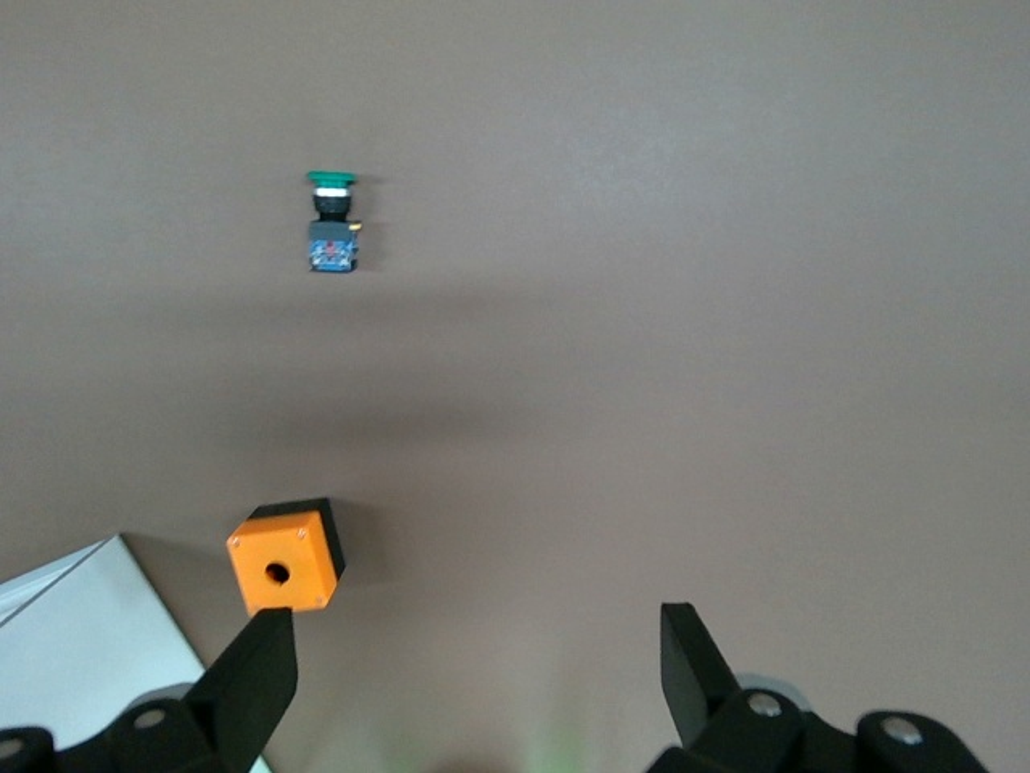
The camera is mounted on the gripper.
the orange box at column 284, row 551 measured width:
9 centimetres
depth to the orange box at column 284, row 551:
54 centimetres
